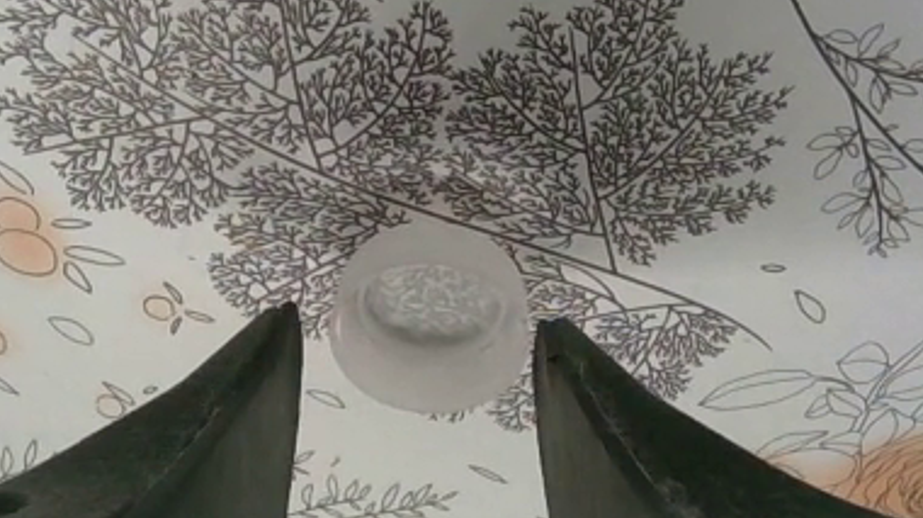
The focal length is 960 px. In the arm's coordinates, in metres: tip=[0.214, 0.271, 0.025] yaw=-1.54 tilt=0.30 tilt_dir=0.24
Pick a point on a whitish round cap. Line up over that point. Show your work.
Whitish round cap: at (428, 314)
Spot straight below the gripper: (422, 289)
Offset right in the picture ≈ 0.002 m
Offset up in the picture ≈ -0.004 m
Picture right, in the arm's axes = (cos(yaw), sin(yaw)) = (cos(-1.54), sin(-1.54)) = (0.031, -1.000)
Picture up, in the arm's axes = (-sin(yaw), cos(yaw)) = (1.000, 0.031)
Move = offset right × picture right + offset up × picture up = 0.002 × (0.031, -1.000) + (-0.004) × (1.000, 0.031) = (-0.004, -0.002) m
New position = tip + move = (0.214, 0.271) + (-0.004, -0.002) = (0.210, 0.269) m
Distance to move = √((-0.004)² + (-0.002)²) = 0.004 m
Lined up before the move (within 0.02 m)? 0.004 < 0.02, so yes
